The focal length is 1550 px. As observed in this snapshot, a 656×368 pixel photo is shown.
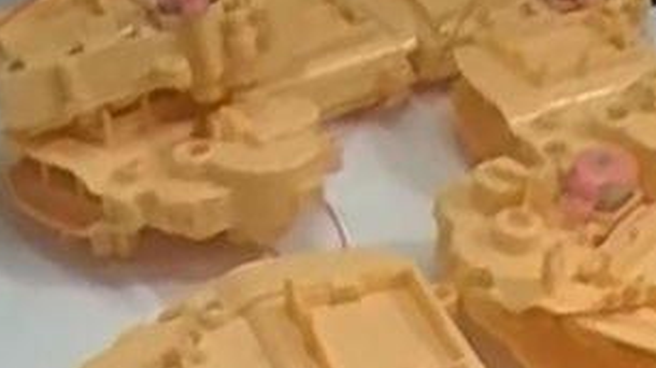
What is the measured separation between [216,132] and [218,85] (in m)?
0.016

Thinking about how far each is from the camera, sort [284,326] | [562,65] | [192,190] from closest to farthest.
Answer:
[284,326] < [192,190] < [562,65]

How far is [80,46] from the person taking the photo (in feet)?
1.423

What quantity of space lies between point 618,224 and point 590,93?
0.074 meters

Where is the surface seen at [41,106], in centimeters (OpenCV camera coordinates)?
(-8.1, -2.2, 44.4)

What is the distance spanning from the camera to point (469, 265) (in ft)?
1.324

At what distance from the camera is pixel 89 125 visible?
448 mm

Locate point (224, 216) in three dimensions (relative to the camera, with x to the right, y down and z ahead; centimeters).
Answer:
(-2.9, 0.9, 43.1)

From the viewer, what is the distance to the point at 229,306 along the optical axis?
0.388m

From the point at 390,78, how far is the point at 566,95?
0.062 m

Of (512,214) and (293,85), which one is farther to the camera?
(293,85)

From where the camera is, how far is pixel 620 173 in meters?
0.418

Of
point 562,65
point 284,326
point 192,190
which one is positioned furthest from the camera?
point 562,65

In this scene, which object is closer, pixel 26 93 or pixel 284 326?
pixel 284 326

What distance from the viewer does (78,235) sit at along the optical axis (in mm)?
446

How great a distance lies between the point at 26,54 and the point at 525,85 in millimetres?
151

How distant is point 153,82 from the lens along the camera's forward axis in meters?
0.445

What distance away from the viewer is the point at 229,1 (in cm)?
44.5

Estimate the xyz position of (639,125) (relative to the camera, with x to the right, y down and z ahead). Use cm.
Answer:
(9.1, -1.7, 44.7)

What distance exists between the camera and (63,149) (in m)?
0.448

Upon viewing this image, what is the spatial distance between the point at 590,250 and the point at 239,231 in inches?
3.90

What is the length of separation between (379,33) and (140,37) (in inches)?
3.74
